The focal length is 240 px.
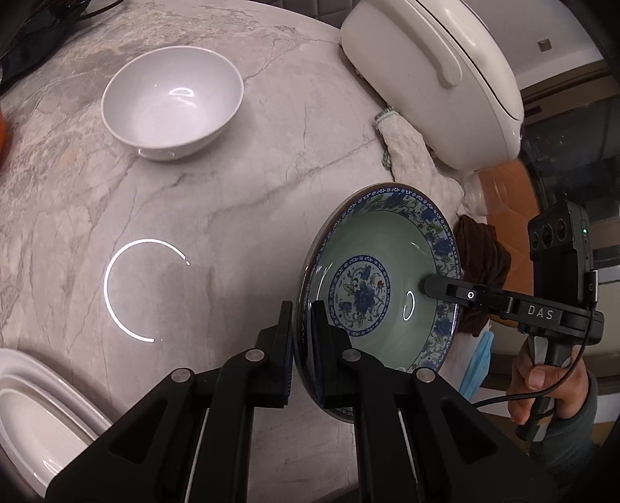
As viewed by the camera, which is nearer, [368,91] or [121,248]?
[121,248]

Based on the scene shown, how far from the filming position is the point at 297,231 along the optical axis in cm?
20.9

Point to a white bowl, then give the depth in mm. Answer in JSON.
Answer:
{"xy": [172, 103], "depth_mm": 170}

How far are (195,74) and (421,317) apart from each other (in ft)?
0.91

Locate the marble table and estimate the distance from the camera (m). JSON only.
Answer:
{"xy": [252, 186], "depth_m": 0.196}

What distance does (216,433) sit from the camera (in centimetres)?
4.3

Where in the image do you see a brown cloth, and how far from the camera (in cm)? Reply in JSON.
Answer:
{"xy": [482, 271], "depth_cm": 29.3}

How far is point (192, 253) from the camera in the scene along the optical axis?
0.17m

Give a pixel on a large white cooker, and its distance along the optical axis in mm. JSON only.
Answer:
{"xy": [433, 70], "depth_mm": 181}

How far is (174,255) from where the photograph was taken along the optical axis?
0.16m

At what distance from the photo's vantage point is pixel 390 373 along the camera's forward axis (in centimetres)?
7.0

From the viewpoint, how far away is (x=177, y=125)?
17.1 centimetres

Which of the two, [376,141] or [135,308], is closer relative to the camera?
[135,308]

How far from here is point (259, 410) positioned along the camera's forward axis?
6.73 inches

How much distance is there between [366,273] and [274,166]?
0.419ft

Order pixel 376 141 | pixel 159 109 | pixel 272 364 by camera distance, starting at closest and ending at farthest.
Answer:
1. pixel 272 364
2. pixel 159 109
3. pixel 376 141

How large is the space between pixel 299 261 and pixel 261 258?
34mm

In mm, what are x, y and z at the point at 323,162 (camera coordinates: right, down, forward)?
(22, -90, 232)

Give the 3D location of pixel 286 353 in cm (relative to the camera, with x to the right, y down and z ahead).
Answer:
(-0.6, 3.7, 8.2)

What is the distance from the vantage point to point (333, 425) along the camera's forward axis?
0.650 ft

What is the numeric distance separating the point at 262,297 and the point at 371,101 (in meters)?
0.30
